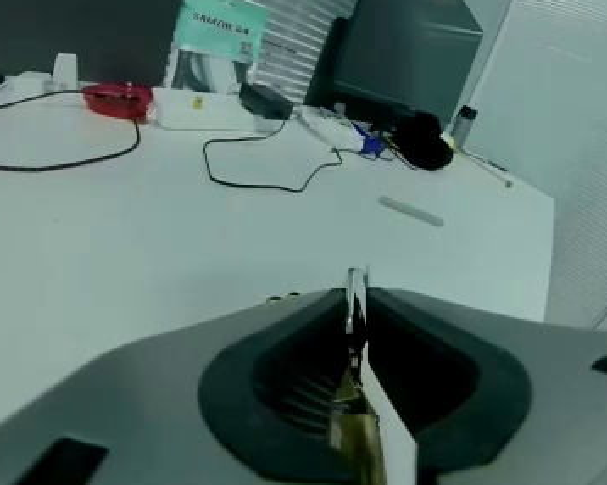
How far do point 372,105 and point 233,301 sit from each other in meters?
0.657

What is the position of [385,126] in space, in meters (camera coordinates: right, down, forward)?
(0.234, -0.334, 0.661)

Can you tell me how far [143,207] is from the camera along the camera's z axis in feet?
0.653

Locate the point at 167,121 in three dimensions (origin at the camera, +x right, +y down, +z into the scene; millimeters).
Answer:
(-186, -147, 303)

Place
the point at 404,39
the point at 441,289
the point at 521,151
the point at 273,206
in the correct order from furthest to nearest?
the point at 521,151 > the point at 404,39 > the point at 273,206 > the point at 441,289

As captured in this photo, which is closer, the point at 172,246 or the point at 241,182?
the point at 172,246

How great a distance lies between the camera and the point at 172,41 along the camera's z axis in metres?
0.319

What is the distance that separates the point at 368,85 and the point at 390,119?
248 mm

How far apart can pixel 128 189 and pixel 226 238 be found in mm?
100

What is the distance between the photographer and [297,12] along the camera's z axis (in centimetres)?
40.4

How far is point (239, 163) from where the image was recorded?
298mm

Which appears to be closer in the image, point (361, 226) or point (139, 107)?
point (361, 226)

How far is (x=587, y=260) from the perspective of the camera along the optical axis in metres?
0.776

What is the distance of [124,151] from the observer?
239 millimetres

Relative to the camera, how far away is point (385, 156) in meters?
0.499

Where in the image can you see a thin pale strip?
(355, 289)

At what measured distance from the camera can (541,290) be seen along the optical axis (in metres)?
0.243

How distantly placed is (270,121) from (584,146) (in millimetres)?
1316
